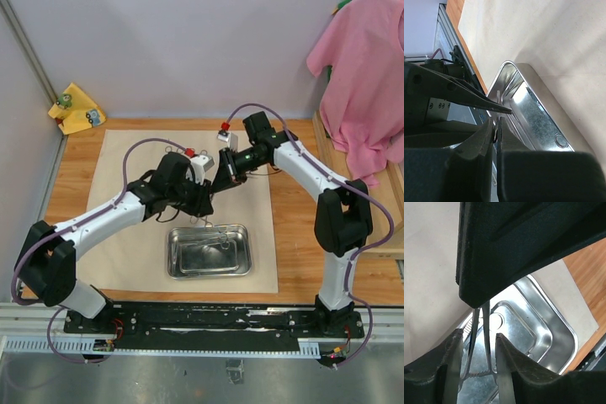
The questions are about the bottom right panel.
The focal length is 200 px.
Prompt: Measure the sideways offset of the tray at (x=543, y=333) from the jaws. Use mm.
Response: 101 mm right

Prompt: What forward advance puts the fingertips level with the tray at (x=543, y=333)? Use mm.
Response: around 97 mm

